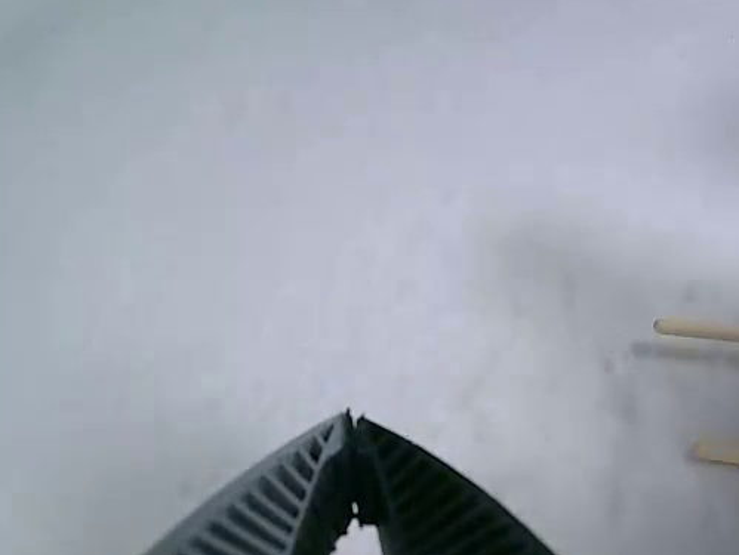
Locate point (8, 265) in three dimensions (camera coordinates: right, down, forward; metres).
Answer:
(-0.162, -0.005, 0.304)

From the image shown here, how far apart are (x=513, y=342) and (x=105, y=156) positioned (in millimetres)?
227

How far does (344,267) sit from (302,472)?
16.1 centimetres

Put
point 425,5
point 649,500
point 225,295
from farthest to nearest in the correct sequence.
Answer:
point 425,5, point 225,295, point 649,500

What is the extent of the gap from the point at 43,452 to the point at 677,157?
27.3cm

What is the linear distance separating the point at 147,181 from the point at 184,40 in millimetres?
120

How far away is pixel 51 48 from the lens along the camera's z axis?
42.0 centimetres

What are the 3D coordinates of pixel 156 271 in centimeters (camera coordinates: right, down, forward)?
(-9.1, -0.2, 28.8)

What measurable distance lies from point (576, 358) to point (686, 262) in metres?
0.059

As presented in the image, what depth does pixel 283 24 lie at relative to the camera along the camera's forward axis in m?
0.398

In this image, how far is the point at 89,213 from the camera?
1.040 feet

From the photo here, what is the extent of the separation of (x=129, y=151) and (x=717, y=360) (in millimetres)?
281

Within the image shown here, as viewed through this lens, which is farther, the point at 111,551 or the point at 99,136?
the point at 99,136

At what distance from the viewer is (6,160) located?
0.354 meters

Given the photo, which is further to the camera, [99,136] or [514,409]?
[99,136]

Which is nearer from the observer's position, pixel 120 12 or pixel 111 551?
pixel 111 551

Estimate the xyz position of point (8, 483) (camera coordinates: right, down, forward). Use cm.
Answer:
(-12.8, 7.3, 23.8)

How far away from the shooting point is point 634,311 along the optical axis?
0.240m

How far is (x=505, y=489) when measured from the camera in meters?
0.210

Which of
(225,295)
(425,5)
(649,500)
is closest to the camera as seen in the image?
(649,500)

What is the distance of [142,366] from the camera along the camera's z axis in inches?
10.18

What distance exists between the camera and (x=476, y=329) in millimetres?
246

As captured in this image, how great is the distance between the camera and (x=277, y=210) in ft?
0.984
